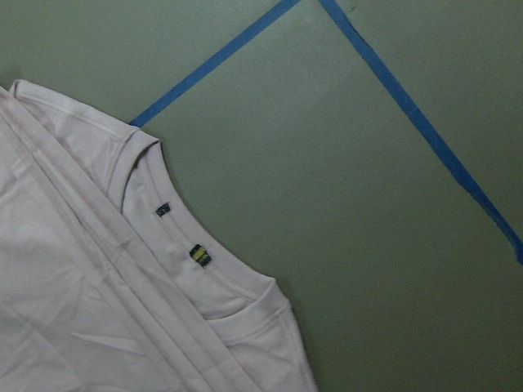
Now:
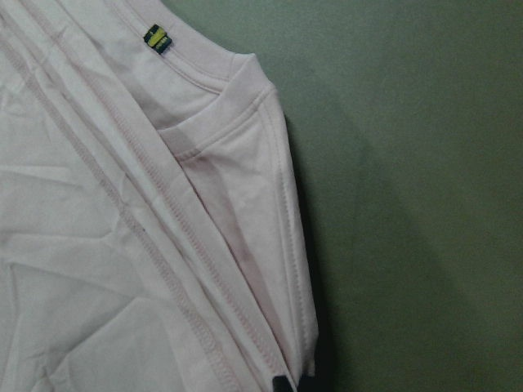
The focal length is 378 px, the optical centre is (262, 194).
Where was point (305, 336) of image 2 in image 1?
out of view
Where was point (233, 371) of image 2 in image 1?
out of view
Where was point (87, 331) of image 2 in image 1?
out of view
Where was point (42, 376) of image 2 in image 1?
out of view
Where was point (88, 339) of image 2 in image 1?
out of view
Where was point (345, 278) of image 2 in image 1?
out of view
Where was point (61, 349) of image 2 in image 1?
out of view
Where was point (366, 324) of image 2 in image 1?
out of view
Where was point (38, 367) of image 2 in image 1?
out of view
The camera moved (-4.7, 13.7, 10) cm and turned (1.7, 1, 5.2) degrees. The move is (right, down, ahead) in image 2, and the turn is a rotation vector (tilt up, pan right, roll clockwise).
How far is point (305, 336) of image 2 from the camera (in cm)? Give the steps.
In image 1: out of view, so can't triangulate
Depth ≈ 16.3 cm
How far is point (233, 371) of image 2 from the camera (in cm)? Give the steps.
In image 1: out of view, so can't triangulate
Depth ≈ 17.3 cm
